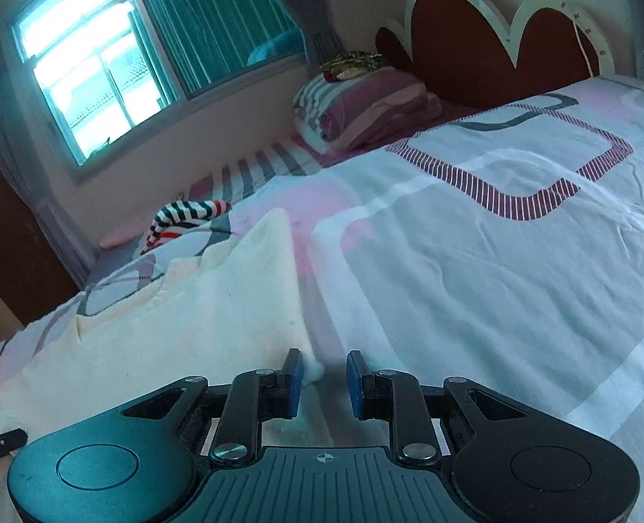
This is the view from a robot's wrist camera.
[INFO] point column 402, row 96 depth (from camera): 107.7 cm
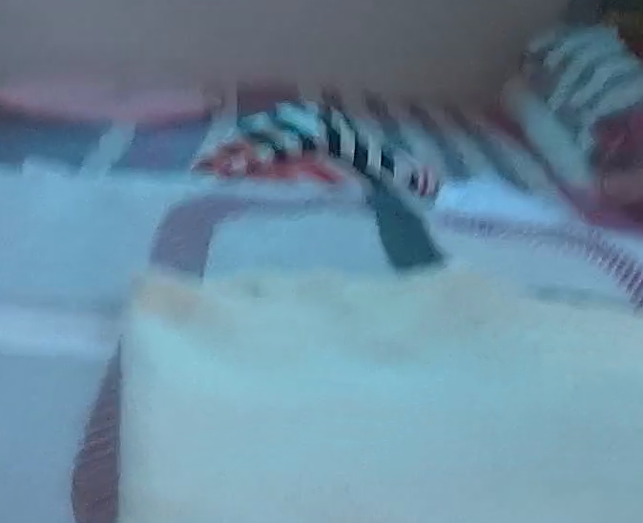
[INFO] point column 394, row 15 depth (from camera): 173.8 cm
